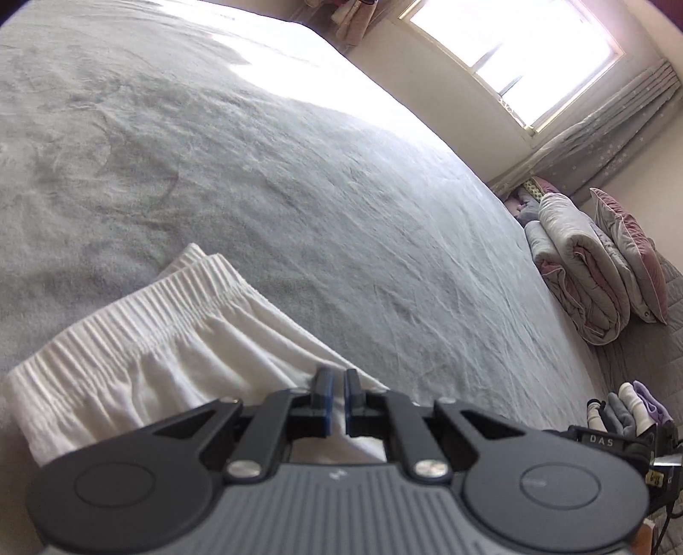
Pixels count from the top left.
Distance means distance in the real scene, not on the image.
Please estimate how far the point at (209,349) lies from the point at (295,533). Answer in a sentence.

My estimate is 9.1 centimeters.

Now find how far the point at (258,217) is from the point at (175,313). Tell me briefly.

Around 11.6 centimeters.

Tell me which of the point at (209,349) and the point at (495,103) is more distant from the lens. Answer in a sentence.

The point at (495,103) sits farther back.

